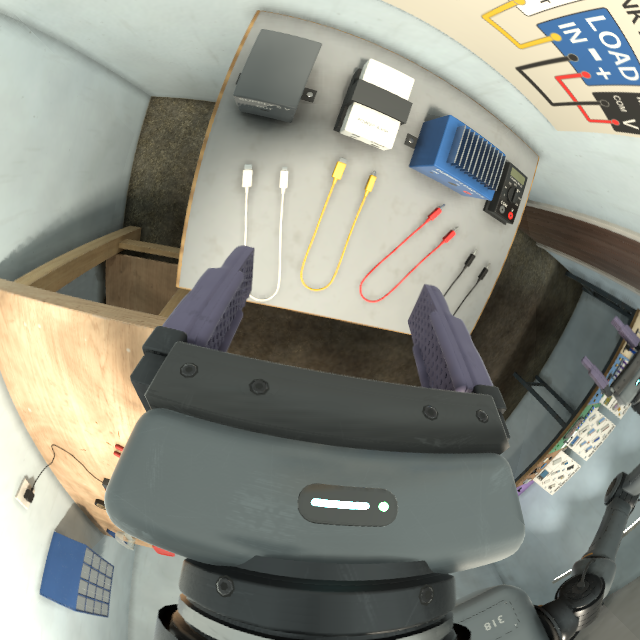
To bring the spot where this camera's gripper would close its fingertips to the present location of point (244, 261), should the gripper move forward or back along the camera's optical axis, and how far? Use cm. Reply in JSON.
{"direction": "back", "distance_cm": 2.5}

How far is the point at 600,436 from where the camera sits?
4.291 ft

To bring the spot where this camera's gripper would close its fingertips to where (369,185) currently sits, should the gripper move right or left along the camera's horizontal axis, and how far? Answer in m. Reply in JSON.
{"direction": "right", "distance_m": 0.076}

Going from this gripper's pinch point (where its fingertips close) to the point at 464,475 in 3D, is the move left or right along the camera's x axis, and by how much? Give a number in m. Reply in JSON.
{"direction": "right", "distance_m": 0.023}

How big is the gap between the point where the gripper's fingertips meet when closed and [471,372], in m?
0.086

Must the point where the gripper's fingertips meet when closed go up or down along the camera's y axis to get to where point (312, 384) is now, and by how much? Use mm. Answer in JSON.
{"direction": "down", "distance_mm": 35}

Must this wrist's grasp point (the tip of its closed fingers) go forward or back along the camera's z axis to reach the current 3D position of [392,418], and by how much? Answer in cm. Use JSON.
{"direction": "back", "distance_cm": 9.1}

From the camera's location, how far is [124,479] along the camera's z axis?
0.117 feet

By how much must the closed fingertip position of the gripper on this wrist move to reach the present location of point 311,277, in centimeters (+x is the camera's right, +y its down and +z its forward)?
(-2.5, -5.9, 35.0)

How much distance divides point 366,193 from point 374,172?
0.135ft

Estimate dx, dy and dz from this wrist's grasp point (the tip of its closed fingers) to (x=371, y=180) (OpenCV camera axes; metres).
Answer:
(0.079, -0.220, 0.273)

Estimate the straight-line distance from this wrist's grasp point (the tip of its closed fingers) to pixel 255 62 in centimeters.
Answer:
35.1

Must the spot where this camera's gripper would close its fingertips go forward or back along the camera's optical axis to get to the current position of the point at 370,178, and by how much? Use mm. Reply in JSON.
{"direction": "forward", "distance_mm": 271}

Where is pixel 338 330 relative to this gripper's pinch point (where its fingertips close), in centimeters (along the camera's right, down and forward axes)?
(9.3, 7.7, 136.7)

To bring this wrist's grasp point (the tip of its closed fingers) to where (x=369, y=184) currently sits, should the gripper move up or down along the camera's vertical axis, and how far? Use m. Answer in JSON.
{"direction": "up", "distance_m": 0.214}

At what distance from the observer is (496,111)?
1.223 feet

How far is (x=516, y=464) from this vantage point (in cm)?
215.7

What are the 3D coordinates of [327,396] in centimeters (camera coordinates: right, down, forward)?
(0.2, 1.8, 6.3)
